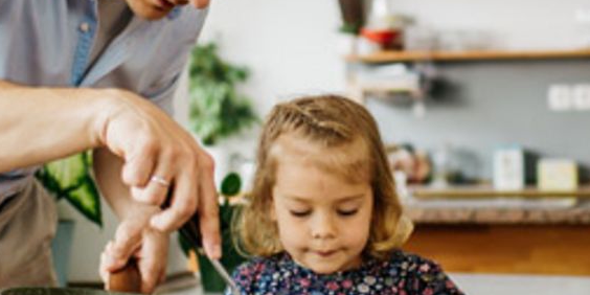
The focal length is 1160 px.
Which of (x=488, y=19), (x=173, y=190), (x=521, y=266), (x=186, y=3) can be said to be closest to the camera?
(x=173, y=190)

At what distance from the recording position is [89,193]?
11.9ft

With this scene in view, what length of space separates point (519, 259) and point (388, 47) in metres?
2.50

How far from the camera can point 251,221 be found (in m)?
2.04

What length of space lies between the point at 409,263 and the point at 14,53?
2.38ft

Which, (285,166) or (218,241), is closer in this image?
(218,241)

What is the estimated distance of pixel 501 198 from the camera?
5649 mm

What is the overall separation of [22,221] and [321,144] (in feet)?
1.75

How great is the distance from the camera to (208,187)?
1.34 metres

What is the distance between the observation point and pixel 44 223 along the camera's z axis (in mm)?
2067

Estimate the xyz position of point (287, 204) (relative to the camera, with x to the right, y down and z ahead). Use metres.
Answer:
(-0.01, 0.09, 1.92)

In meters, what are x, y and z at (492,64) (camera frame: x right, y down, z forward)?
(1.11, -0.47, 6.56)

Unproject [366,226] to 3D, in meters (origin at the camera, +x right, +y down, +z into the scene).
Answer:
(0.12, 0.13, 1.93)

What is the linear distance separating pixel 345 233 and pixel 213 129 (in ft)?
16.6

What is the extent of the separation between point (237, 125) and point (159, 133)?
5.71 metres

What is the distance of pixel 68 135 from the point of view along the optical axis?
1393 mm

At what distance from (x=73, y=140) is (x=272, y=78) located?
18.7ft

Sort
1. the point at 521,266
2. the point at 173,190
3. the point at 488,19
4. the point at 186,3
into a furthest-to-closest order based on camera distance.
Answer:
the point at 488,19
the point at 521,266
the point at 186,3
the point at 173,190

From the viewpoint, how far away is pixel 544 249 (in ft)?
13.9

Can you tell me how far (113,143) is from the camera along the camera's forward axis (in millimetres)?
1317

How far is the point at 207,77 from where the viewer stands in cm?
696

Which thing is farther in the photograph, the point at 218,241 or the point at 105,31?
the point at 105,31

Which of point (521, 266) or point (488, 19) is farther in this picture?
point (488, 19)
